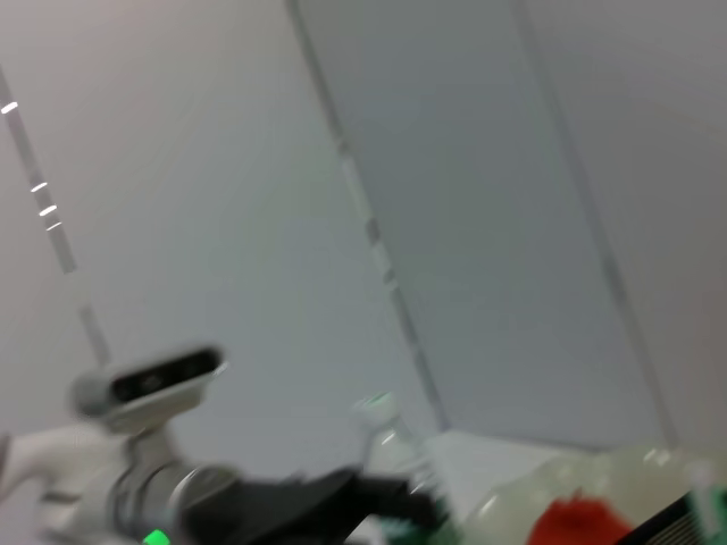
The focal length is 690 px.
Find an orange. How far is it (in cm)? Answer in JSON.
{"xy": [579, 523], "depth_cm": 47.7}
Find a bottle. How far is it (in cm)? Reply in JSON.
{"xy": [386, 426], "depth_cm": 51.7}
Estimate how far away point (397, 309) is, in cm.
101.1
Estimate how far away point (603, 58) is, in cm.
59.0
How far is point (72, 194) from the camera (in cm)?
86.6
